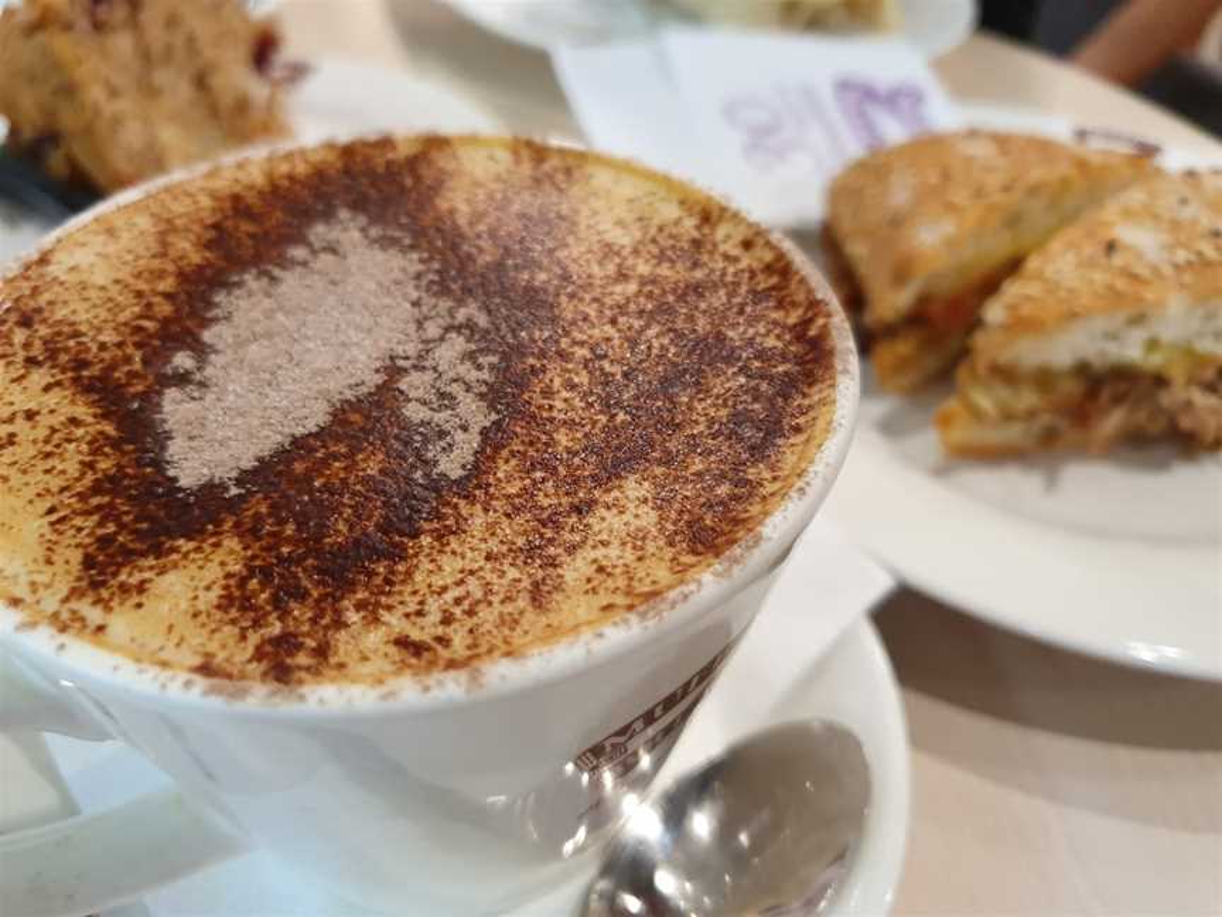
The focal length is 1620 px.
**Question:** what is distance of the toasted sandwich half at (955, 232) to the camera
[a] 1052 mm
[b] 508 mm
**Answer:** b

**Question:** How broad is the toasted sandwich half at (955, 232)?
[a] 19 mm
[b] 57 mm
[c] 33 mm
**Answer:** b

